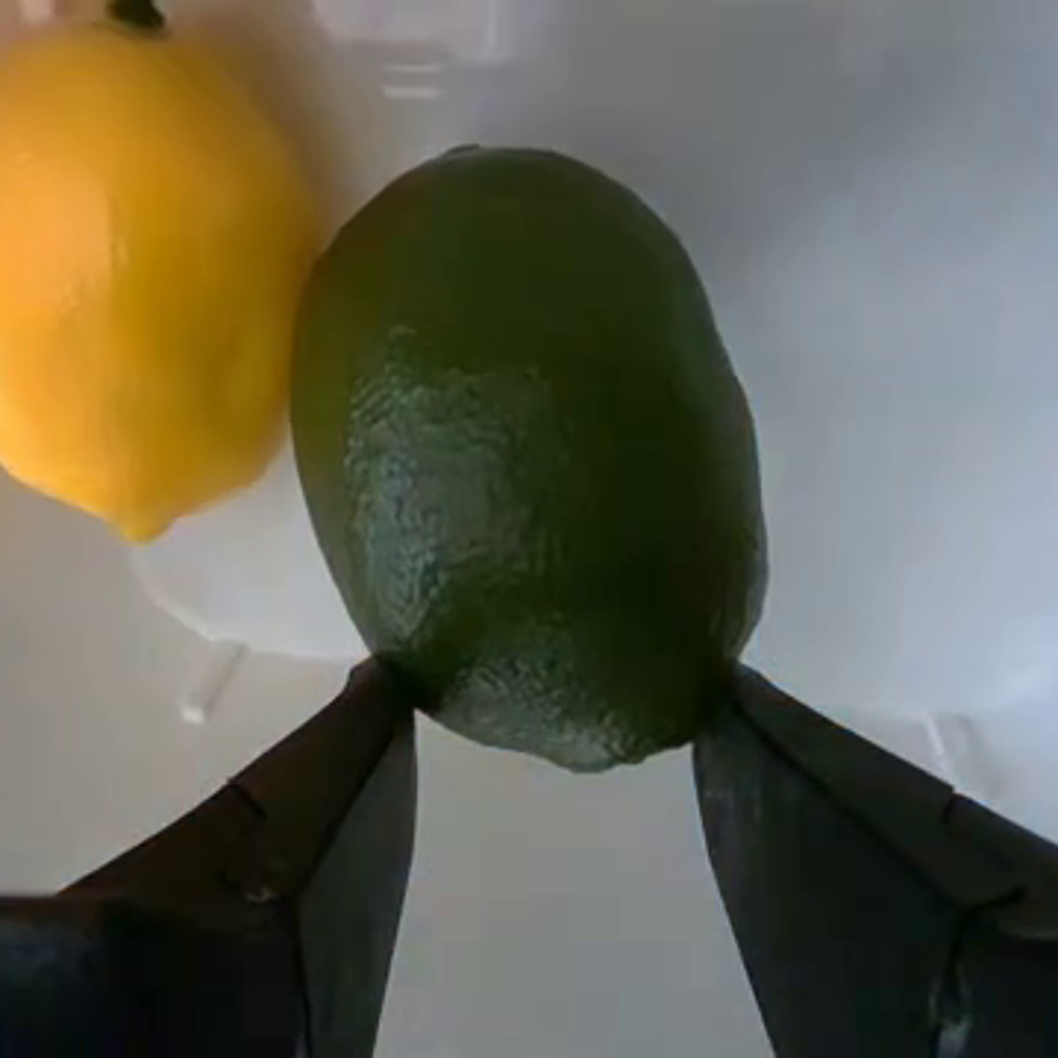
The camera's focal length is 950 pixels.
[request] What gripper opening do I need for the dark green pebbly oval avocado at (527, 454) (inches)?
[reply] 1.8 inches
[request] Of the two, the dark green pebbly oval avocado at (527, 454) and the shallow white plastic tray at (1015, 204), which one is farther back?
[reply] the shallow white plastic tray
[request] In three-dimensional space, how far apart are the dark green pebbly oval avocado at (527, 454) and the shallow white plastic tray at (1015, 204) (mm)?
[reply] 95 millimetres
